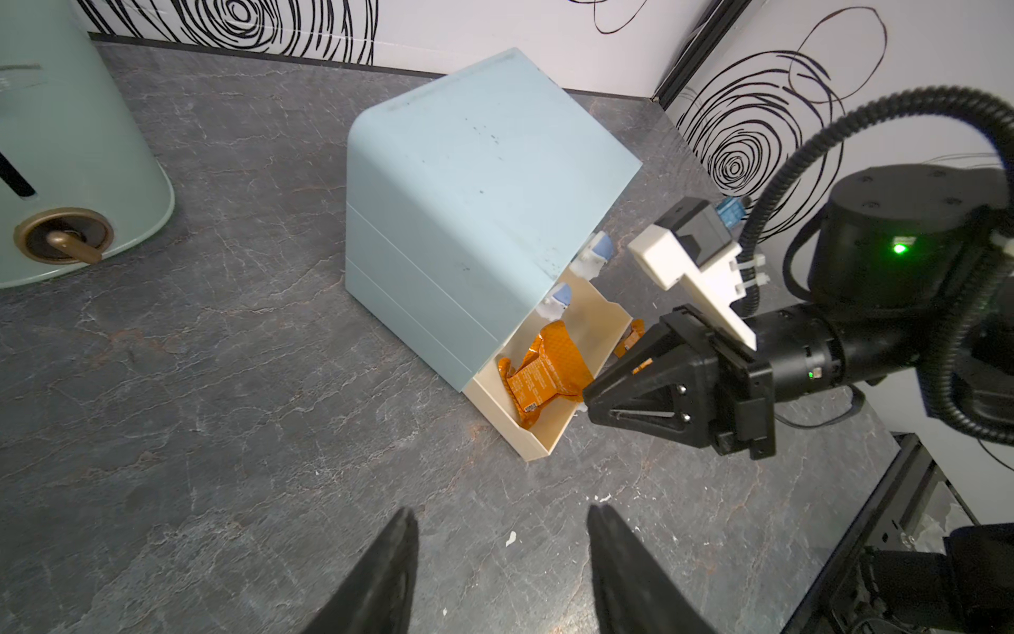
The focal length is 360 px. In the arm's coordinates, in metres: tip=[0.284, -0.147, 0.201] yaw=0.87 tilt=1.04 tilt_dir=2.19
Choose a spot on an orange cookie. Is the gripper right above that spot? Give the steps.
Orange cookie: pixel (548, 367)
Where the gripper would land: (398, 530)
Error right in the picture ≈ 0.101 m
Error up in the picture ≈ 0.113 m
Picture right, in the arm's axes = (cos(yaw), sin(yaw)) = (cos(0.87), sin(0.87)) = (0.645, 0.764)
Picture up, in the arm's axes = (-sin(yaw), cos(yaw)) = (-0.764, 0.645)
Move = error right × picture right + error up × picture up = 0.101 × (0.645, 0.764) + 0.113 × (-0.764, 0.645) = (-0.021, 0.150) m
New position = tip + move = (0.284, -0.147) + (-0.021, 0.150) = (0.263, 0.003) m
Distance to move = √((-0.021)² + 0.150²) = 0.151 m
Lined up (within 0.02 m)? 0.151 ≥ 0.02, so no
